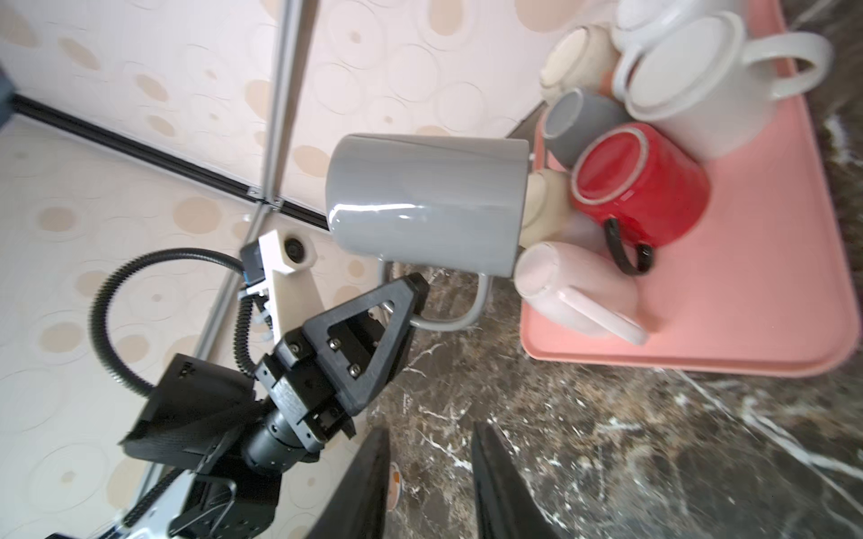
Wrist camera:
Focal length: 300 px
Q: Scanning the photo from top to bottom, do you reach the cream mug near [708, 86] after the red mug near [639, 186]?
A: no
Q: If y counts upward from the bottom of the image, does min(y of the red mug near [639, 186], y of the cream mug near [708, 86]) equal the y of the red mug near [639, 186]?
A: yes
